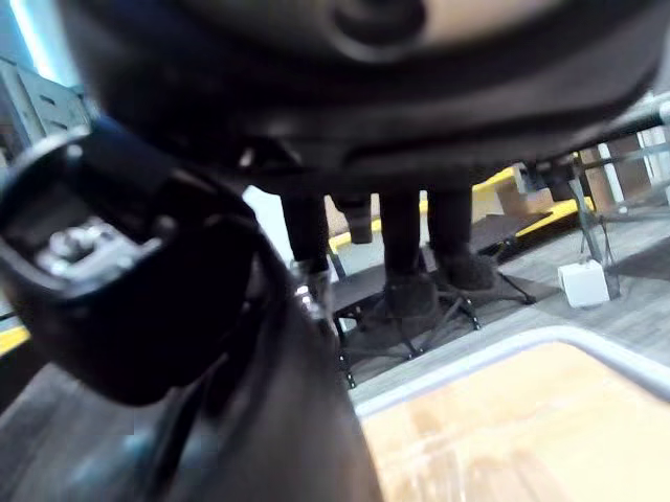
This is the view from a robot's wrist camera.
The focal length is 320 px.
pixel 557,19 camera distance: 4.0 centimetres
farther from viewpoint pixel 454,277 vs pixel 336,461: pixel 454,277
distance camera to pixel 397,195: 10.3 centimetres
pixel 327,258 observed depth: 12.4 centimetres
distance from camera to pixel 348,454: 8.1 centimetres
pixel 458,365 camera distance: 29.7 centimetres
